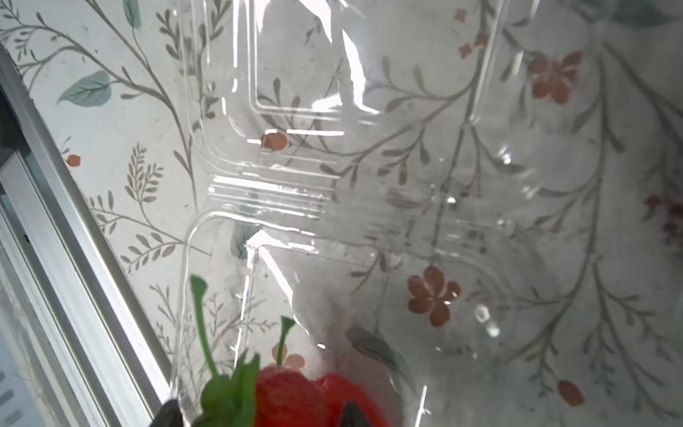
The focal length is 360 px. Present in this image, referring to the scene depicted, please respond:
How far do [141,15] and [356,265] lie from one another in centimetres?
13.5

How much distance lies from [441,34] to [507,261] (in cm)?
7.3

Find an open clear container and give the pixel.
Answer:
[296,155]

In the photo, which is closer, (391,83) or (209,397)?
(209,397)

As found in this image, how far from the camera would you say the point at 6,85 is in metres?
0.157

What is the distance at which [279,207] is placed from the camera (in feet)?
0.462

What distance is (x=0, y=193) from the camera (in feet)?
0.536

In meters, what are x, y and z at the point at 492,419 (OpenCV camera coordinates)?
(0.049, 0.066, 0.136)

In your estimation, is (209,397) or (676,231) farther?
(676,231)

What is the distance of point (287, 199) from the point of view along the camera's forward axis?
14.0 cm

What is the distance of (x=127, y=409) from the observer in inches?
6.29

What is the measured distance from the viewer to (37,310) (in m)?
0.163

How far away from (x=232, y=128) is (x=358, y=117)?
50 millimetres

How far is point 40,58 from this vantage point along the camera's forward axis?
0.152 metres

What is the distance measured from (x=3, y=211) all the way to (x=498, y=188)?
237 millimetres

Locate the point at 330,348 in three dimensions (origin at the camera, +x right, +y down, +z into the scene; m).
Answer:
(-0.006, 0.049, 0.142)

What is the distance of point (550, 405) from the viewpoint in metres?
0.133

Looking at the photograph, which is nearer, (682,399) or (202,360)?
(682,399)
